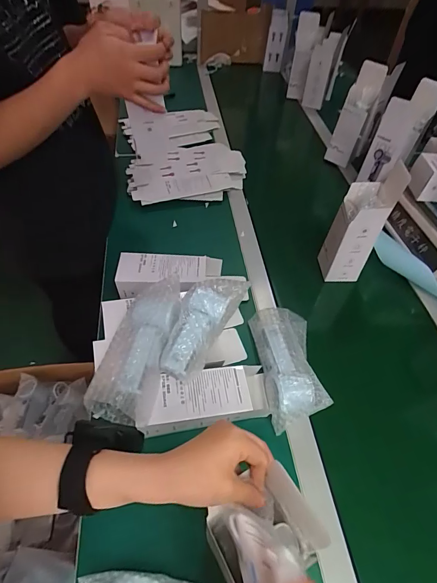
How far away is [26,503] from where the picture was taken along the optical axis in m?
0.301

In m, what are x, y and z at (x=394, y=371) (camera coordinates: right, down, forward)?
(0.423, 0.191, 0.850)

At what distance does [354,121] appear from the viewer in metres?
0.930

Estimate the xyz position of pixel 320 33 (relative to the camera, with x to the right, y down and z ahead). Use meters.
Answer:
(0.337, -0.852, 1.171)

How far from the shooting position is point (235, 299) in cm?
55.2

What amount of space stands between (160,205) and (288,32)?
0.991 meters

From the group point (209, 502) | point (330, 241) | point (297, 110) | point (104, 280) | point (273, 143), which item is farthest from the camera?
point (273, 143)

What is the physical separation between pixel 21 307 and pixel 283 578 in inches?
75.13

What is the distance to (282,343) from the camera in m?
0.578

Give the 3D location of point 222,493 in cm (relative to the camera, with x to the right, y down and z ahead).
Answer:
(0.3, 16.7, 29.4)

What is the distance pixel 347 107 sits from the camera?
93.7 cm

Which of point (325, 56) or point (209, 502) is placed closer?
point (209, 502)

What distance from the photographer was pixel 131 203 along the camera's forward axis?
86.8cm

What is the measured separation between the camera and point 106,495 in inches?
12.01

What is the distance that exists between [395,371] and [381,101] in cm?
68.4

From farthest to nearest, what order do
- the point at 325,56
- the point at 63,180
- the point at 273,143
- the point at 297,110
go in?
the point at 273,143
the point at 297,110
the point at 325,56
the point at 63,180

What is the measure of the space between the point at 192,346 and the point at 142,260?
0.784 ft

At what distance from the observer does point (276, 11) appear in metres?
1.261

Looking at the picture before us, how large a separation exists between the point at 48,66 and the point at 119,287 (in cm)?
38.1

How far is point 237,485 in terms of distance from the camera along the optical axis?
1.011 feet

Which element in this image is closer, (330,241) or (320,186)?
(330,241)

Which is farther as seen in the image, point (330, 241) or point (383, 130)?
point (383, 130)

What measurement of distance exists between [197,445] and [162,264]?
0.395 m
